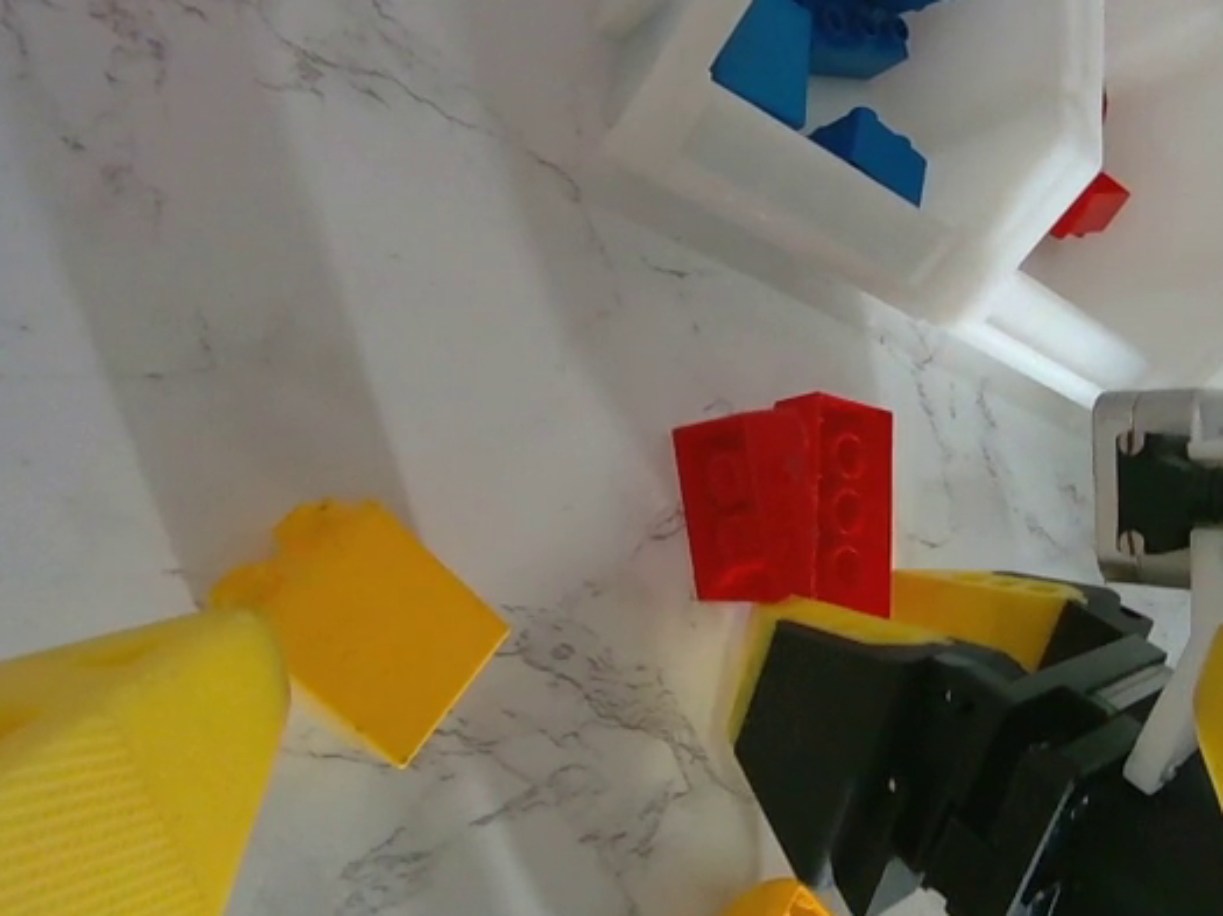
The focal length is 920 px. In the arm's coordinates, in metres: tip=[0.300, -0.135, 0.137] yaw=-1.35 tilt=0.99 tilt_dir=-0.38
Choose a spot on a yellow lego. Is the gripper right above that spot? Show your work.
Yellow lego: pixel (385, 632)
Spot straight below the gripper: (401, 634)
Offset right in the picture ~ -0.003 m
Offset up in the picture ~ 0.001 m
Picture right, in the arm's axes = (cos(yaw), sin(yaw)) = (cos(-1.35), sin(-1.35)) = (0.219, -0.976)
Picture up, in the arm's axes = (-sin(yaw), cos(yaw)) = (0.976, 0.219)
Move = offset right * picture right + offset up * picture up = -0.003 * (0.219, -0.976) + 0.001 * (0.976, 0.219) = (0.000, 0.003) m
Target = tip + move = (0.300, -0.135) + (0.000, 0.003) = (0.300, -0.132) m
Distance to move = sqrt(0.000**2 + 0.003**2) = 0.003 m
Lined up (within 0.02 m)? 0.003 < 0.02, so yes
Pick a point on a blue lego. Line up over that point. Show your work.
Blue lego: pixel (860, 138)
Spot straight below the gripper: (401, 634)
Offset right in the picture ~ 0.121 m
Offset up in the picture ~ 0.141 m
Picture right, in the arm's axes = (cos(yaw), sin(yaw)) = (cos(-1.35), sin(-1.35)) = (0.219, -0.976)
Picture up, in the arm's axes = (-sin(yaw), cos(yaw)) = (0.976, 0.219)
Move = offset right * picture right + offset up * picture up = 0.121 * (0.219, -0.976) + 0.141 * (0.976, 0.219) = (0.164, -0.087) m
Target = tip + move = (0.300, -0.135) + (0.164, -0.087) = (0.464, -0.222) m
Distance to move = sqrt(0.164**2 + (-0.087)**2) = 0.186 m
Lined up already (within 0.02 m)? 0.186 >= 0.02, so no
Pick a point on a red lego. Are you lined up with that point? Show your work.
Red lego: pixel (746, 481)
Spot straight below the gripper: (401, 634)
Offset right in the picture ~ 0.086 m
Offset up in the picture ~ 0.037 m
Picture right, in the arm's axes = (cos(yaw), sin(yaw)) = (cos(-1.35), sin(-1.35)) = (0.219, -0.976)
Picture up, in the arm's axes = (-sin(yaw), cos(yaw)) = (0.976, 0.219)
Move = offset right * picture right + offset up * picture up = 0.086 * (0.219, -0.976) + 0.037 * (0.976, 0.219) = (0.055, -0.076) m
Target = tip + move = (0.300, -0.135) + (0.055, -0.076) = (0.355, -0.211) m
Distance to move = sqrt(0.055**2 + (-0.076)**2) = 0.094 m
Lined up (within 0.02 m)? 0.094 >= 0.02, so no
